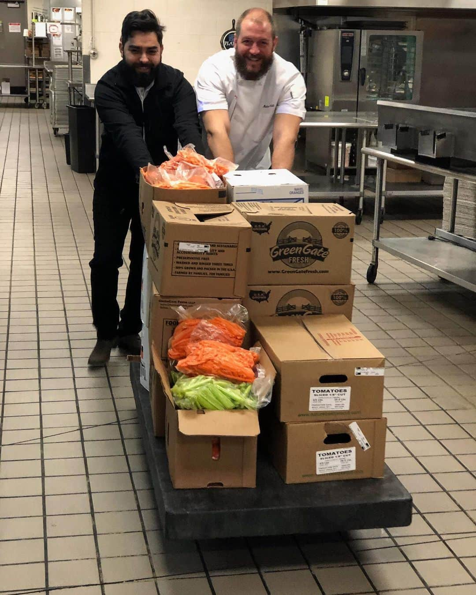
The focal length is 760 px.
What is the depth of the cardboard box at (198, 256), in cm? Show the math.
Opposite edges: (146, 248), (250, 248)
Physical size ≈ 32.1 cm
Apparent size = 250 − 146 = 104 px
Distance = focal length × physical size ÷ apparent size = 760 × 32.1 ÷ 104 = 234.6 cm
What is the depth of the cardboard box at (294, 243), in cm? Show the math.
Opposite edges: (250, 243), (353, 243)
Physical size ≈ 33.6 cm
Apparent size = 353 − 250 = 103 px
Distance = focal length × physical size ÷ apparent size = 760 × 33.6 ÷ 103 = 247.9 cm
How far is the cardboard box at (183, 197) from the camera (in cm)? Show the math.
Opposite edges: (138, 201), (227, 201)
Physical size ≈ 31.0 cm
Apparent size = 227 − 138 = 89 px
Distance = focal length × physical size ÷ apparent size = 760 × 31.0 ÷ 89 = 264.7 cm
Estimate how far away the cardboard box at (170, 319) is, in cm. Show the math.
Opposite edges: (149, 302), (240, 302)
Physical size ≈ 28.9 cm
Apparent size = 240 − 149 = 91 px
Distance = focal length × physical size ÷ apparent size = 760 × 28.9 ÷ 91 = 241.4 cm
